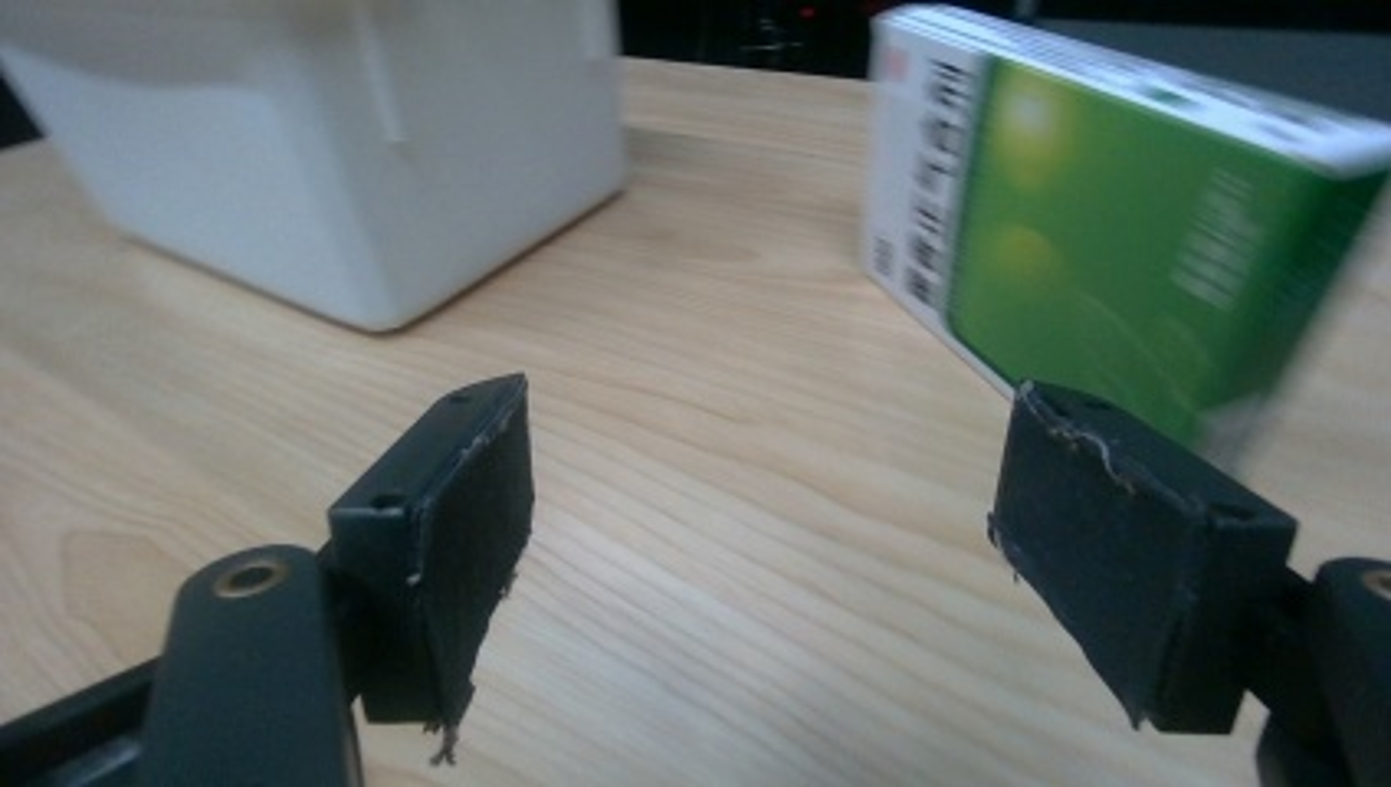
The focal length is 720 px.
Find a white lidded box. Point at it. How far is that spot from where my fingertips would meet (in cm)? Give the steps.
Where the fingertips would meet: pixel (750, 434), depth: about 11.2 cm
White lidded box: pixel (329, 132), depth: about 21.4 cm
Forward = object depth - fingertip depth = 21.4 - 11.2 = 10.2 cm
Right of the fingertips: about -11.9 cm
Down from the fingertips: about -8.5 cm
Straight-line distance = sqrt(forward^2 + right^2 + down^2) = sqrt(10.2^2 + (-11.9)^2 + (-8.5)^2) = 17.8 cm
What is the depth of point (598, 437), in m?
0.214
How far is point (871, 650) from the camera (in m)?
0.155
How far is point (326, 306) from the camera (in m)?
0.265
